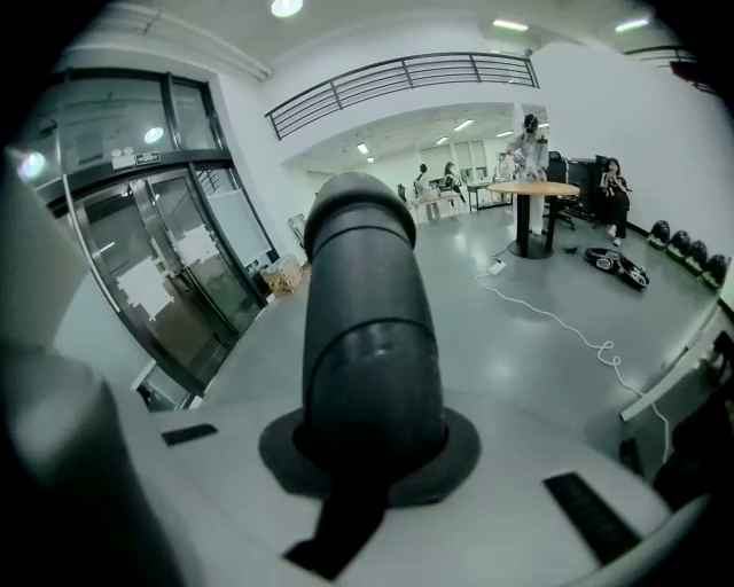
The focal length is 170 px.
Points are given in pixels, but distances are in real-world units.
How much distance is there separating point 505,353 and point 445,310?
0.59m

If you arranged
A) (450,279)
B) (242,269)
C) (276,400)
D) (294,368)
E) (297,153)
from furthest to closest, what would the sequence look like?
(297,153), (242,269), (450,279), (294,368), (276,400)

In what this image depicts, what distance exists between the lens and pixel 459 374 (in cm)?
92.1

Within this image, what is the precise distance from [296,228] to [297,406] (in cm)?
331.9

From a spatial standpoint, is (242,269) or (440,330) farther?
(242,269)

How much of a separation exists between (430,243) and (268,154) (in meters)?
3.75

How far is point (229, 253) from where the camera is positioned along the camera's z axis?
6.919 feet

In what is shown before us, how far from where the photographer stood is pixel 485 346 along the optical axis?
0.99 meters

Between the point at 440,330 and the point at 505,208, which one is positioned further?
the point at 505,208

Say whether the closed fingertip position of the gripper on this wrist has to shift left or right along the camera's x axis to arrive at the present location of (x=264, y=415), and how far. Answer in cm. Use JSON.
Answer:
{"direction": "left", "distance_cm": 83.7}

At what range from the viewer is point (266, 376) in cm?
136.7

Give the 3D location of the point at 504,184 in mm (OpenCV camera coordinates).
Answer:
(1590, -1328, 1626)

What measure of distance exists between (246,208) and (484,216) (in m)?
4.62

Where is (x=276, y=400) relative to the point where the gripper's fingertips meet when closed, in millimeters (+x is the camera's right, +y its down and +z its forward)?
(-759, 803, 1022)

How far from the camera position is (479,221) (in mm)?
2845

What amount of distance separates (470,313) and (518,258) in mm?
1077

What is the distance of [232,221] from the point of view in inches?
88.68

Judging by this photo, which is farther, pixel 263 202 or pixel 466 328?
pixel 263 202

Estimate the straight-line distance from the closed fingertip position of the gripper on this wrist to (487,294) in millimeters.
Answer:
1597

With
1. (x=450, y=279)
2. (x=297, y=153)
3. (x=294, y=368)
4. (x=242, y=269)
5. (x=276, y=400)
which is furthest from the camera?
(x=297, y=153)

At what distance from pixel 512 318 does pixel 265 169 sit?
4.37 metres

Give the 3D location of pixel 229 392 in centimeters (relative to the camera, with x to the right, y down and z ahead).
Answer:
(-144.0, 100.6, 128.8)

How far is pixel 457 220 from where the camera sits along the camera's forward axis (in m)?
3.26

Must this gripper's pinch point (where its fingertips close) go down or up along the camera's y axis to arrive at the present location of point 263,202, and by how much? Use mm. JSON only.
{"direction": "up", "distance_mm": 1671}

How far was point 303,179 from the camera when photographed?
403.2cm

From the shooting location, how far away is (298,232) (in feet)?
11.16

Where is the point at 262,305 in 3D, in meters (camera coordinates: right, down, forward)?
(-1.880, 0.226, 2.606)
